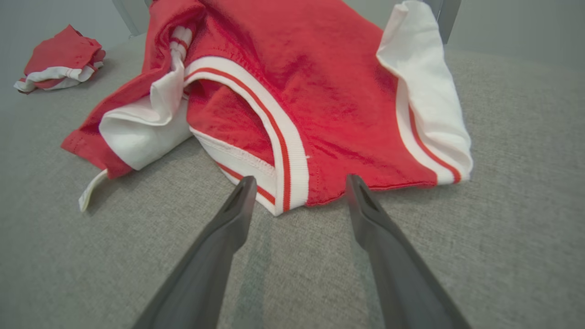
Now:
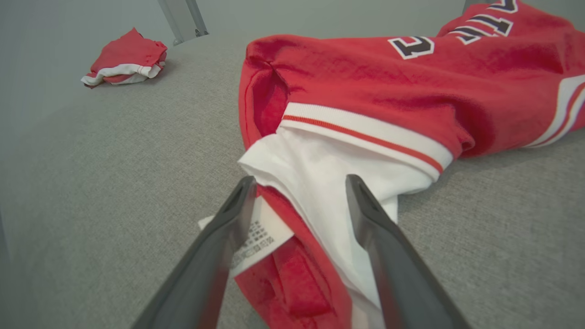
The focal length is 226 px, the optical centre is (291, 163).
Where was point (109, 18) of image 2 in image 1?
[53, 14]
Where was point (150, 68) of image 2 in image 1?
[80, 71]
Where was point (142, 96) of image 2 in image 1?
[72, 102]
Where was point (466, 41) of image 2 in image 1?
moved
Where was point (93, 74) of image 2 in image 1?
[25, 79]
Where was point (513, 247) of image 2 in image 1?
[459, 270]
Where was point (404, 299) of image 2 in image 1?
on the gripper
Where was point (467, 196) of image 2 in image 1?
[410, 209]
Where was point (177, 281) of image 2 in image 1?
on the gripper
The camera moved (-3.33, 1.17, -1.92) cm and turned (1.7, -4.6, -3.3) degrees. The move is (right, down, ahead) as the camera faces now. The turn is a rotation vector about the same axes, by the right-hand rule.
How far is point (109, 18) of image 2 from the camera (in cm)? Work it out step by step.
Same point in image 1: (53, 14)
Lens distortion: too large to triangulate
Estimated depth ≈ 69.0 cm
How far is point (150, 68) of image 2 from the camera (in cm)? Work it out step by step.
Same point in image 1: (80, 71)
Lens distortion: too large to triangulate
Estimated depth ≈ 30.4 cm
